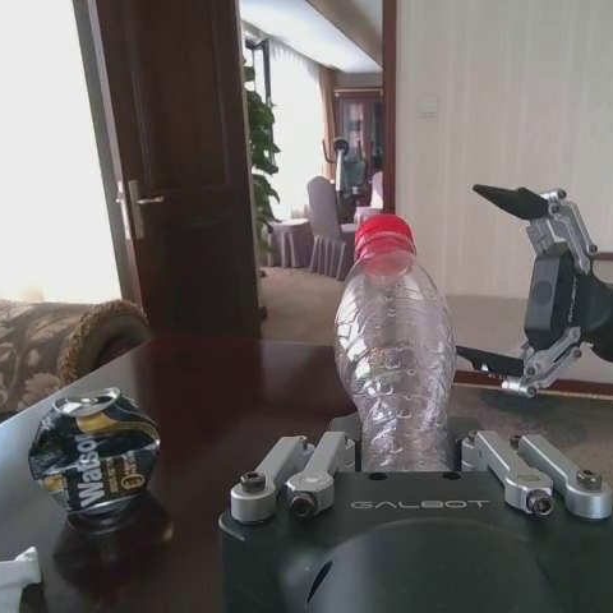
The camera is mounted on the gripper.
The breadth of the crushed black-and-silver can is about 12 centimeters.
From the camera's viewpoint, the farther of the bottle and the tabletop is the tabletop.
